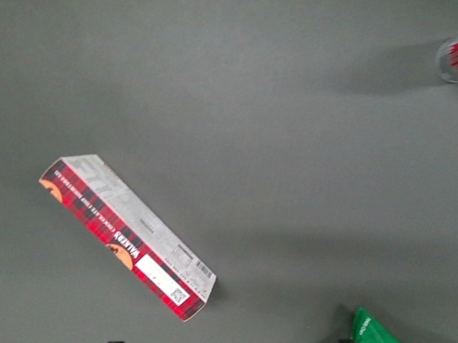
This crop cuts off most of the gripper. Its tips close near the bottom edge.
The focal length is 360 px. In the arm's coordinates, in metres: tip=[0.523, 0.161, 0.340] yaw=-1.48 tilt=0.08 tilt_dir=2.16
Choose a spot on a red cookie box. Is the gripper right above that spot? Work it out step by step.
Red cookie box: at (127, 236)
Where the gripper would land: (261, 214)
Error right in the picture ≈ -0.154 m
Error up in the picture ≈ -0.011 m
Picture right, in the arm's axes = (cos(yaw), sin(yaw)) = (cos(-1.48), sin(-1.48)) = (0.091, -0.996)
Picture up, in the arm's axes = (-sin(yaw), cos(yaw)) = (0.996, 0.091)
Move = error right × picture right + error up × picture up = -0.154 × (0.091, -0.996) + (-0.011) × (0.996, 0.091) = (-0.025, 0.152) m
Target = tip + move = (0.523, 0.161) + (-0.025, 0.152) = (0.498, 0.313) m
Distance to move = √((-0.025)² + 0.152²) = 0.154 m
Lined up (within 0.02 m)? 0.154 ≥ 0.02, so no
